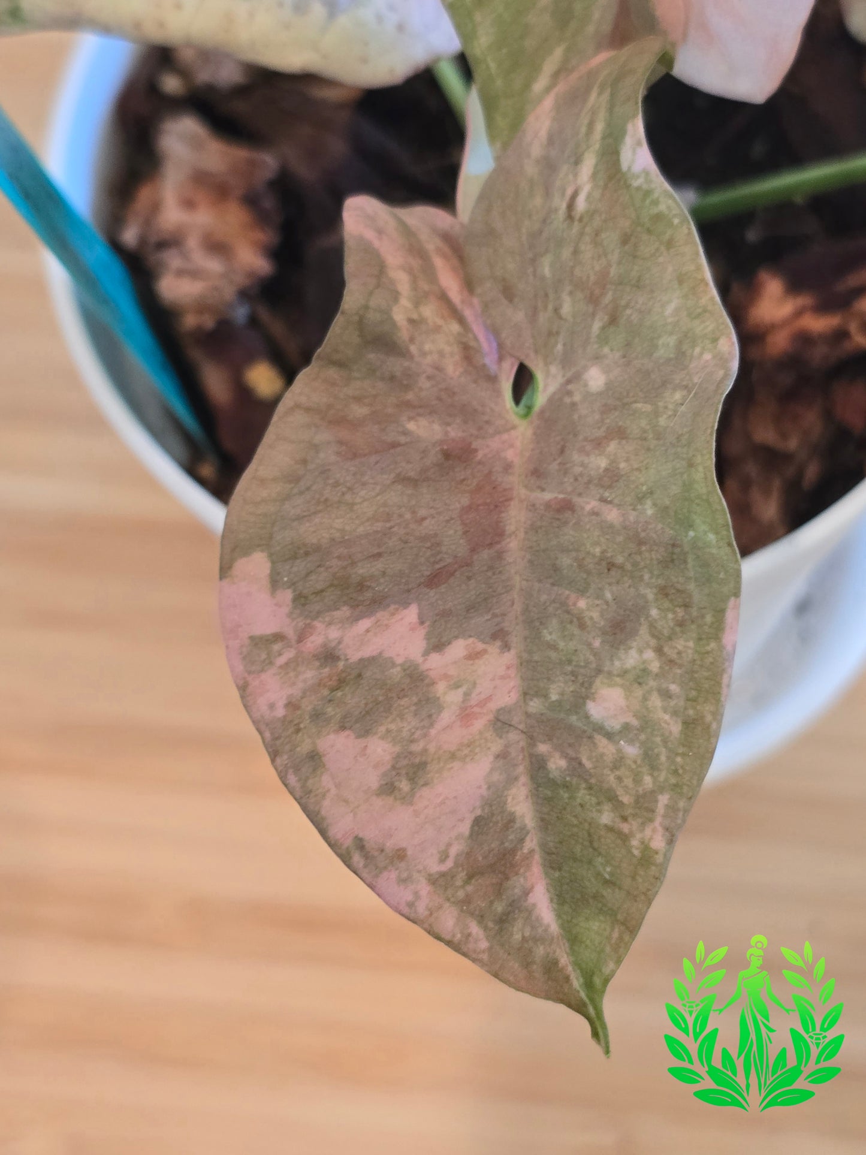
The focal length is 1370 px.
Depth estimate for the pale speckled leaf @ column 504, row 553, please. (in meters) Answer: 0.158
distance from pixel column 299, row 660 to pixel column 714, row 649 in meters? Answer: 0.046
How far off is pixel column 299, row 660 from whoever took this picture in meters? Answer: 0.154
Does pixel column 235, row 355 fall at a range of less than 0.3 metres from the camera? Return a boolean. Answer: True
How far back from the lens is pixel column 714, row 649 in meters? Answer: 0.147
